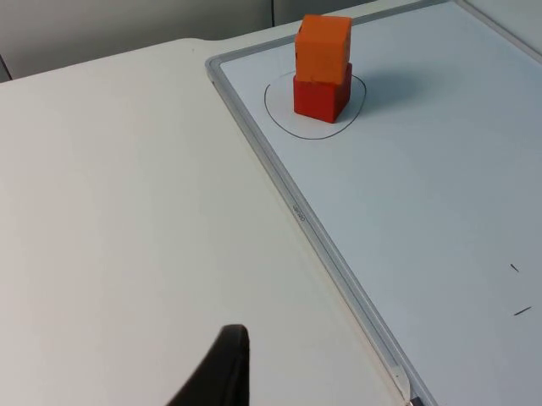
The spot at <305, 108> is 0.019 meters above the table.
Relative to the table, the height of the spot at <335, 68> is 0.078 meters.
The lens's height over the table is 0.389 meters.
